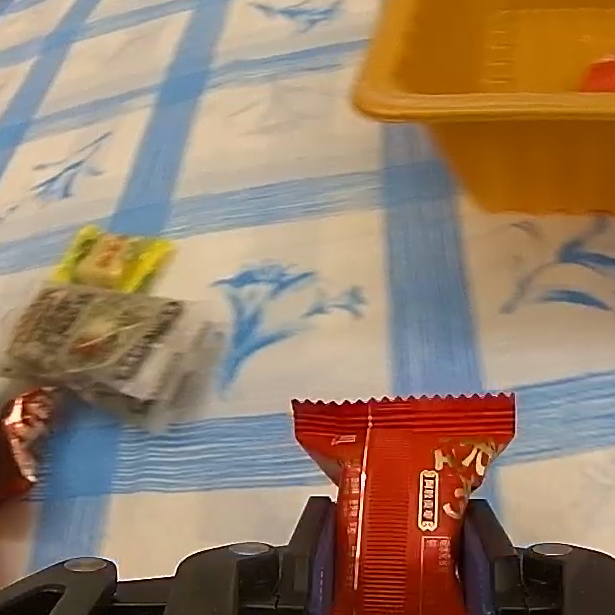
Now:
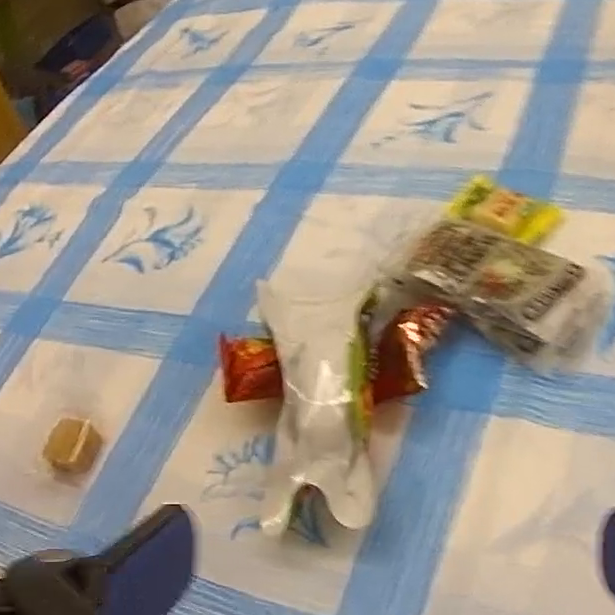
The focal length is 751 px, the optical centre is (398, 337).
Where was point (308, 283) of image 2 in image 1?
out of view
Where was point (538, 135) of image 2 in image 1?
[153, 164]
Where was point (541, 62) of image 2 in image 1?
[162, 84]
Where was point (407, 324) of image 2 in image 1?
[11, 415]
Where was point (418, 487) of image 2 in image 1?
hidden
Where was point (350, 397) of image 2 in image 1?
out of view
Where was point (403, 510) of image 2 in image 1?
out of view
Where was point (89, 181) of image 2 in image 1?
out of view
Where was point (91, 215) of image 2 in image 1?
out of view
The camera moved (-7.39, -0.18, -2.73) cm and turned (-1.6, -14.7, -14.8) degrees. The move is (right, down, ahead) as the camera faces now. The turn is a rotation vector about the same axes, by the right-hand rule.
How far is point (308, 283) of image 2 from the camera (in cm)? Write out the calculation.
In image 1: out of view, so can't triangulate
Estimated depth: about 33.4 cm
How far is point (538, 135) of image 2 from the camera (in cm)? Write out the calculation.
In image 1: (153, 164)
Lens distortion: too large to triangulate
Estimated depth: about 37.1 cm
